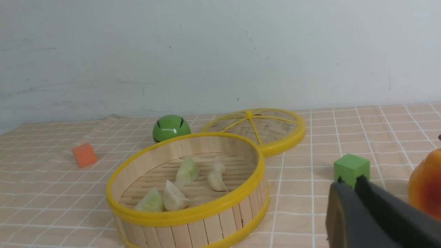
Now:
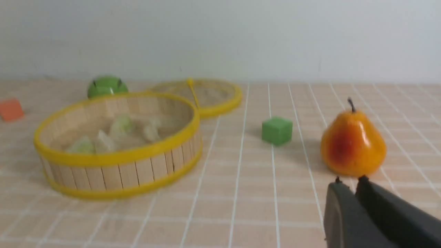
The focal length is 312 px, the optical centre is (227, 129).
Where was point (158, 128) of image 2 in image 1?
[222, 174]
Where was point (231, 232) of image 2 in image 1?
out of view
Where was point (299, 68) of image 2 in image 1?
[367, 90]
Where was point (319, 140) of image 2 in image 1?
[403, 180]
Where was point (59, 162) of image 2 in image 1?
[131, 221]
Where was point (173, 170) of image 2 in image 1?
[241, 225]
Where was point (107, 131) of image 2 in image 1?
[174, 180]
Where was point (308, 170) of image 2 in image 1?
hidden
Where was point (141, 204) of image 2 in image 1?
out of view
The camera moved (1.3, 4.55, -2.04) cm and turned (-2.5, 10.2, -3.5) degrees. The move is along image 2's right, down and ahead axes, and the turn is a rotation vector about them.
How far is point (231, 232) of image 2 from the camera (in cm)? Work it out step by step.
Same point in image 1: out of view, so can't triangulate
Estimated depth: about 33.0 cm
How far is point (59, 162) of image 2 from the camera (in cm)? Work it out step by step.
Same point in image 1: (131, 221)
Lens distortion: small
With the camera's turn undone = (131, 221) rotated by (2.5, -10.2, 3.5) degrees = (62, 205)
Disparity in y = 205 - 162 = 43 px
Pixels from centre = 205 - 129 = 76 px
Depth = (focal length * move down - pixels from centre * move ahead) / disparity = (312 * 4.55 - 76 * (-2.04)) / 43 = (1419.6 - (-155.04)) / 43 = 1574.64 / 43 = 36.6 cm
